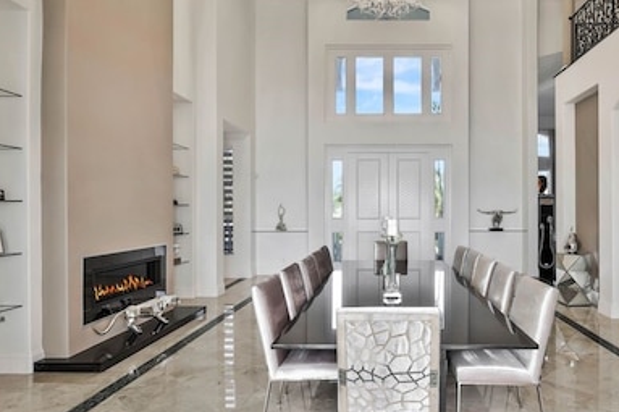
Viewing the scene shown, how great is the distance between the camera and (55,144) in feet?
13.1

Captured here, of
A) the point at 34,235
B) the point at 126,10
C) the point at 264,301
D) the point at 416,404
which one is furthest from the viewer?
the point at 126,10

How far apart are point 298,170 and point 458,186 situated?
275 centimetres

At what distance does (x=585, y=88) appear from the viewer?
17.5ft

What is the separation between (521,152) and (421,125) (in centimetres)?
178

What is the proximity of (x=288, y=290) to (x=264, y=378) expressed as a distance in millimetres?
819

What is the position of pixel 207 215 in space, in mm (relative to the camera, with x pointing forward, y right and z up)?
(6825, -1341, -139)

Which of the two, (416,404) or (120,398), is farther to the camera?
(120,398)

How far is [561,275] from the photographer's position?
563cm

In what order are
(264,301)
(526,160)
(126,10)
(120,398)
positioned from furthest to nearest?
(526,160) → (126,10) → (120,398) → (264,301)

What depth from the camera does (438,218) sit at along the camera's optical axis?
303 inches

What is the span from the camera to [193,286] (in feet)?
22.2

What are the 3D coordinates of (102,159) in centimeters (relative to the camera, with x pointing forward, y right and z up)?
(435, -170, 39)

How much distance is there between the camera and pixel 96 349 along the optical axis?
4.21 m

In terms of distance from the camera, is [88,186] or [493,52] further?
[493,52]

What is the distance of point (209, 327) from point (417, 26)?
5775mm

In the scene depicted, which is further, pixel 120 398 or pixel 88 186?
pixel 88 186

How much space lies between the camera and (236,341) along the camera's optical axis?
15.1ft

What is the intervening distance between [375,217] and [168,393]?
5099mm

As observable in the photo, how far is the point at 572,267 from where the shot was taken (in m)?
5.49

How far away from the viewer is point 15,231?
13.0 feet

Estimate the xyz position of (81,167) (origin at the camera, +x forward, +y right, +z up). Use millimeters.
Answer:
(4121, -1764, 304)

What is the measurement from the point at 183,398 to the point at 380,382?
1.77m
